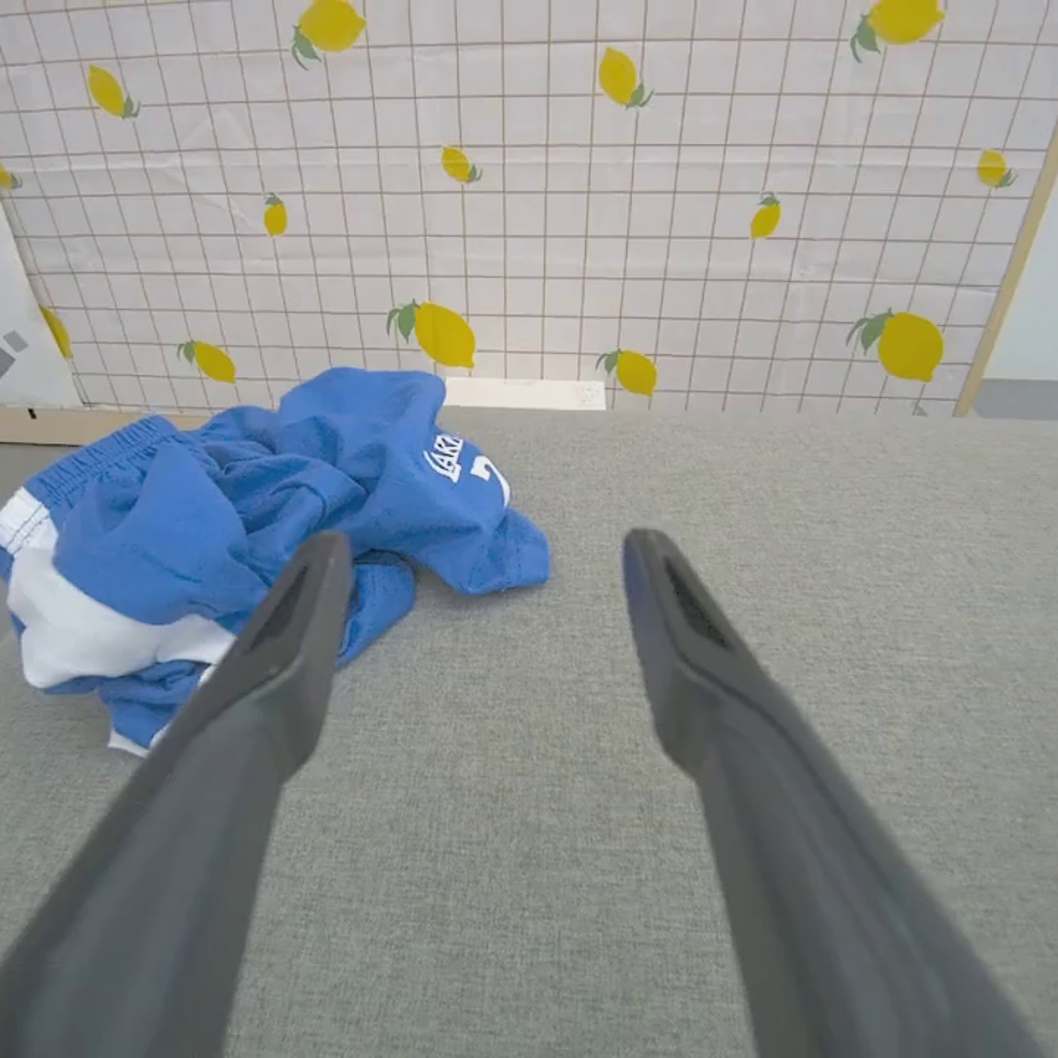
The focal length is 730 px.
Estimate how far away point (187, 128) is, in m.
0.846
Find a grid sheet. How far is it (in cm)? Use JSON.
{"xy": [437, 185], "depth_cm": 84.7}
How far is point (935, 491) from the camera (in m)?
0.360
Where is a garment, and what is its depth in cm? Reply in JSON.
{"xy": [149, 534], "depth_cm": 24.1}
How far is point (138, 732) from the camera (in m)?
0.259
